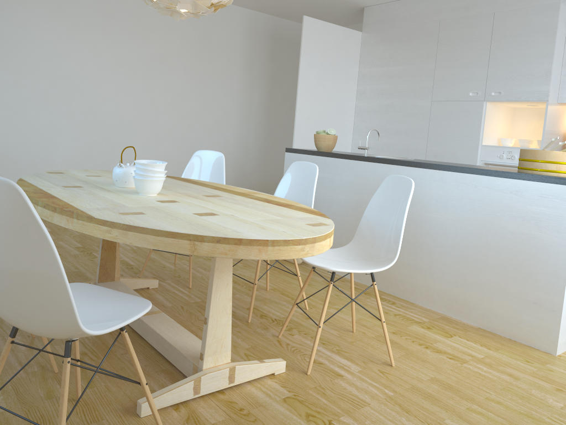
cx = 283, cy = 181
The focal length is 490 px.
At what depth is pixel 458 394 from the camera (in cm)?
212

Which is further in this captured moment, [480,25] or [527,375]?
[480,25]

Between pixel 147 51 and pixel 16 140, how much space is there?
5.76 feet

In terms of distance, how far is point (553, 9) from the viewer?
4.33 metres

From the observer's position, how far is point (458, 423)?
1894 millimetres

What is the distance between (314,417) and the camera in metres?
1.86

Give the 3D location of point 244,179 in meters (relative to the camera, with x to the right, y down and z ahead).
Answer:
(-0.55, -0.03, 6.85)

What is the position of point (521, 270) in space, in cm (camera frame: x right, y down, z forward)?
(134, 50, 275)

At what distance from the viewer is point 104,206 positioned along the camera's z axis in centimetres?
189

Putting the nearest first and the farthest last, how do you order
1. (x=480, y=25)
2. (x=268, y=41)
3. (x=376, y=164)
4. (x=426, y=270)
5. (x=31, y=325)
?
1. (x=31, y=325)
2. (x=426, y=270)
3. (x=376, y=164)
4. (x=480, y=25)
5. (x=268, y=41)

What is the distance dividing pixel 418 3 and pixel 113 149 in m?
3.82

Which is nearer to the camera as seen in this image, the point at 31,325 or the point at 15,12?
the point at 31,325

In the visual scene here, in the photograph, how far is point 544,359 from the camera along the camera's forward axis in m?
2.55

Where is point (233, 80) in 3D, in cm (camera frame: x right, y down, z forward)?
(-66, -135, 655)

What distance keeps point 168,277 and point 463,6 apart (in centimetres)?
393

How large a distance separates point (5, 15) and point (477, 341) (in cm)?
502

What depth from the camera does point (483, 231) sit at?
9.61 ft

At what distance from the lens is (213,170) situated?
3.68m

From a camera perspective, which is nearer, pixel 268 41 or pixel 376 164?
pixel 376 164

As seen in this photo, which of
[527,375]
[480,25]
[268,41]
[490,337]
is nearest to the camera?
[527,375]

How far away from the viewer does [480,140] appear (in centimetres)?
487

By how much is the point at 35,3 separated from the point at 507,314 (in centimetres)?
506

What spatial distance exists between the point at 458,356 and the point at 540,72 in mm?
3016
